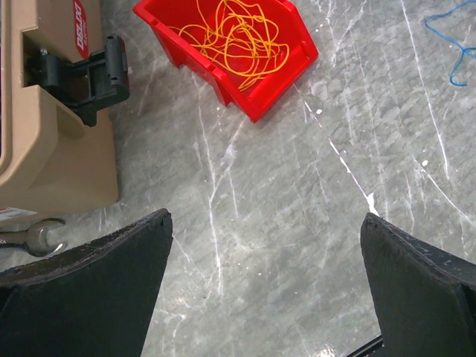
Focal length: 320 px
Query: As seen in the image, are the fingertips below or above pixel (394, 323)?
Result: In the image, the fingertips are above pixel (394, 323).
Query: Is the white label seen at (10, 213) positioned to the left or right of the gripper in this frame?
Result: Pretty sure it's left.
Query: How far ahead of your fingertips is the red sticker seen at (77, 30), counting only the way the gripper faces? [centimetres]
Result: 26.9 centimetres.
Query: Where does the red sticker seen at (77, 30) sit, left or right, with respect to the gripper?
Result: Hmm, left.
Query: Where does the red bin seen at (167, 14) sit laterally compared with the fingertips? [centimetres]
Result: Estimate: 13.3 centimetres left.
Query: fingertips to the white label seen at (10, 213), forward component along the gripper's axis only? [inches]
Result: 3.6 inches ahead.
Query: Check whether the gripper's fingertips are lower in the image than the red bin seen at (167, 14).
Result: Yes.
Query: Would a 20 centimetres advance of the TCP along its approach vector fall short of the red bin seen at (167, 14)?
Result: yes
